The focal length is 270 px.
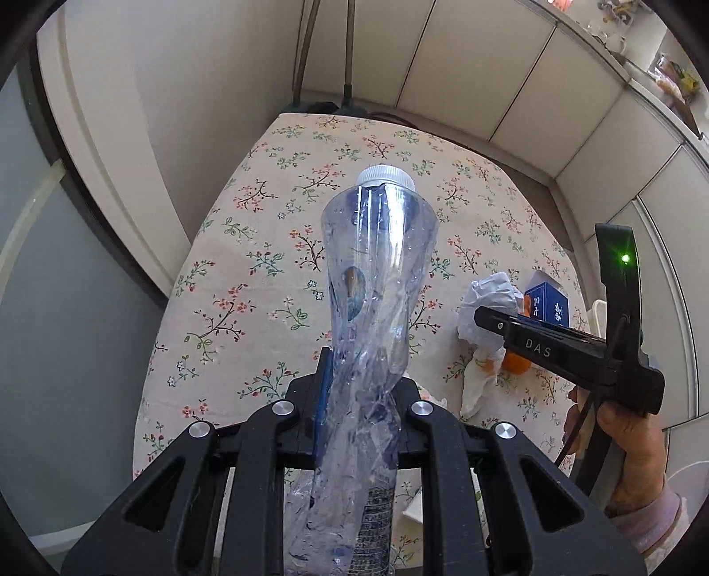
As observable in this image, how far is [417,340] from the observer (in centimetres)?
28.0

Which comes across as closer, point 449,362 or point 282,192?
point 449,362

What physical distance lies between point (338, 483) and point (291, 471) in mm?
178

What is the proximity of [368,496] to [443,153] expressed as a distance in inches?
19.87

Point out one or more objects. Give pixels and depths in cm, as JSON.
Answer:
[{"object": "table", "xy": [248, 248], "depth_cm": 28.3}]

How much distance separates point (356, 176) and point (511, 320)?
0.918 feet

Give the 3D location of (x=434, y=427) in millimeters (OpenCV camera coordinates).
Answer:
(23, 39, 68)

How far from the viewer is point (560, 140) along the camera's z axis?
780 mm

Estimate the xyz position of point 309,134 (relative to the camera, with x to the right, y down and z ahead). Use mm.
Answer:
(-74, -254, 394)

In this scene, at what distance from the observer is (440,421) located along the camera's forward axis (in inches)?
2.79

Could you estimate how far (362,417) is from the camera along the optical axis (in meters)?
0.07

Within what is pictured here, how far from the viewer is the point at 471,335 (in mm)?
248

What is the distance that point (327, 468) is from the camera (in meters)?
0.07

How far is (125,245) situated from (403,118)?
1061 millimetres

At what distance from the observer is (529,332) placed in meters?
0.15

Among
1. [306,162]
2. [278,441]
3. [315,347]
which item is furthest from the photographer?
[306,162]

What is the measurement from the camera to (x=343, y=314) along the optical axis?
4.03 inches
